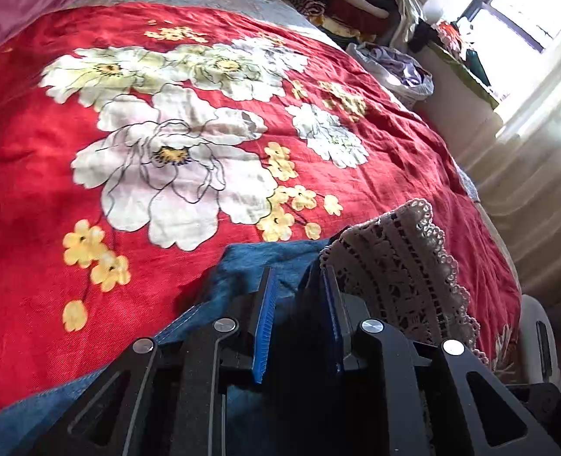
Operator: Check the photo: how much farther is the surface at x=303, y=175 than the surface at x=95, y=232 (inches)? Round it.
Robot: 4
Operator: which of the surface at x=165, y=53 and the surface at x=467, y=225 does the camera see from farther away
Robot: surface at x=467, y=225
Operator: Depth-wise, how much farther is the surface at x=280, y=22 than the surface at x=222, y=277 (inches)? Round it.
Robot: 19
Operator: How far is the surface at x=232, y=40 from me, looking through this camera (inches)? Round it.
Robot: 14
